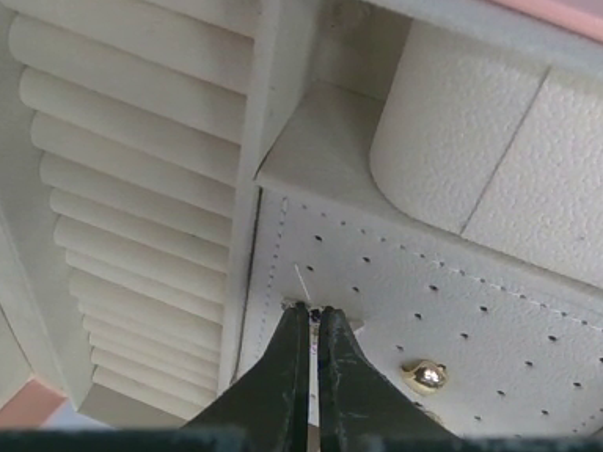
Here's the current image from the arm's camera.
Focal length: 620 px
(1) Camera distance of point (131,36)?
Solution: Close to 0.125 m.
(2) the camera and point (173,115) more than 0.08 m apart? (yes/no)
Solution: Yes
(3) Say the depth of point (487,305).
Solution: I'd estimate 0.133 m.
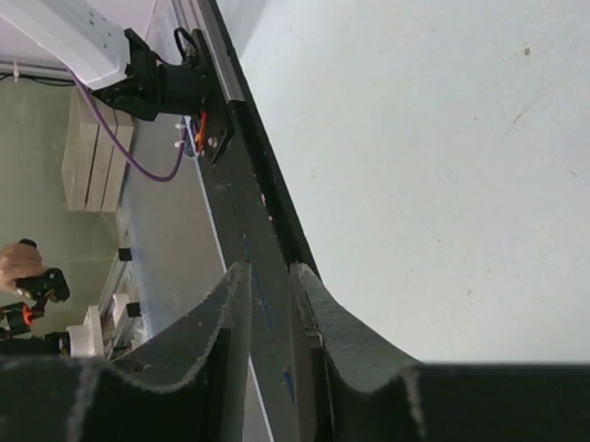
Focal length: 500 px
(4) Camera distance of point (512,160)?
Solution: Close to 0.292 m.
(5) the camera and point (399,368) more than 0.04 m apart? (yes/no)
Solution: Yes
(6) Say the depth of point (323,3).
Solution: I'd estimate 0.447 m.
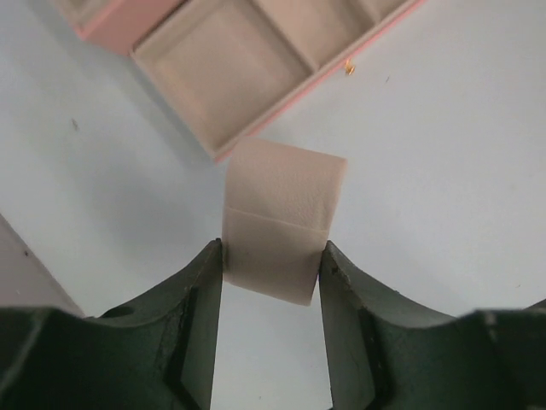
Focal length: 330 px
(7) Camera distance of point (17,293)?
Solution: Close to 0.296 m.
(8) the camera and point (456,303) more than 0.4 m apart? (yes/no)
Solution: No
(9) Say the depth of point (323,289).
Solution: I'd estimate 0.135 m.
